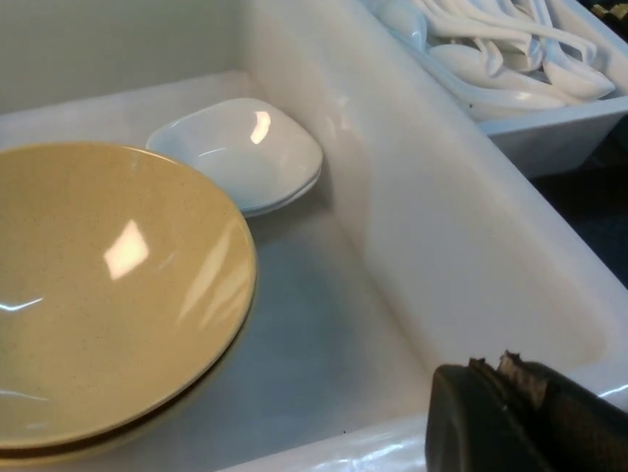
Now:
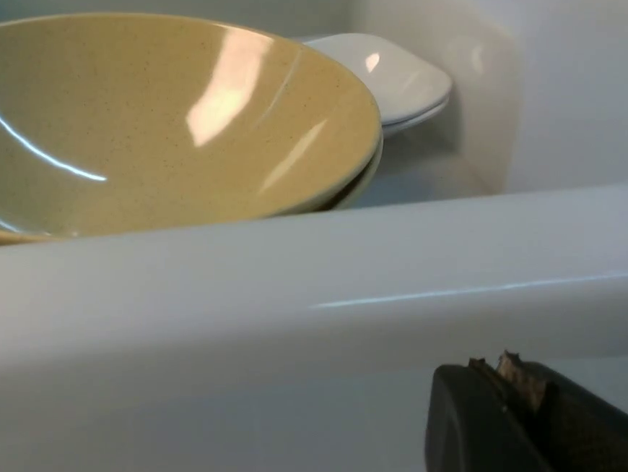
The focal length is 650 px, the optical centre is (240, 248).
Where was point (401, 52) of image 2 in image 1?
[284, 117]
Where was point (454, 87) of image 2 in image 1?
[324, 157]
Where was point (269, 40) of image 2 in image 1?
[168, 163]
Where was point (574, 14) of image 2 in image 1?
[397, 140]
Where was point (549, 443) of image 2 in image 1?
on the gripper
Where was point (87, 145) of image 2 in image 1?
[30, 264]
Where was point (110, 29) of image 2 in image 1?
[34, 164]
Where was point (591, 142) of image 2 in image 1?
[414, 241]
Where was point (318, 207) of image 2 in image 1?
[213, 364]
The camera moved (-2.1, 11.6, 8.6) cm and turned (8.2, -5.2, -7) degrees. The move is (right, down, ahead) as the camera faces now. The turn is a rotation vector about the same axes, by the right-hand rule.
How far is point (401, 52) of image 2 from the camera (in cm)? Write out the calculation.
Same point in image 1: (284, 117)
Lens distortion: small
Corrected for the turn = (284, 117) rotated by (-8.2, 5.2, 7) degrees = (352, 220)
Parallax in y = 220 - 52 = 168 px
Pixels from centre = 220 - 248 = -28 px
Depth = (focal length * move down - pixels from centre * move ahead) / parallax = (650 * 11.6 - (-28) * 8.6) / 168 = (7540 - (-240.8)) / 168 = 7780.8 / 168 = 46.3 cm
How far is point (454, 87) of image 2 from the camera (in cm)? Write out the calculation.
Same point in image 1: (324, 157)
Lens distortion: small
Corrected for the turn = (324, 157) rotated by (-8.2, 5.2, 7) degrees = (389, 264)
Parallax in y = 264 - 87 = 177 px
Pixels from centre = 264 - 248 = 16 px
Depth = (focal length * move down - pixels from centre * move ahead) / parallax = (650 * 11.6 - 16 * 8.6) / 177 = (7540 - 137.6) / 177 = 7402.4 / 177 = 41.8 cm
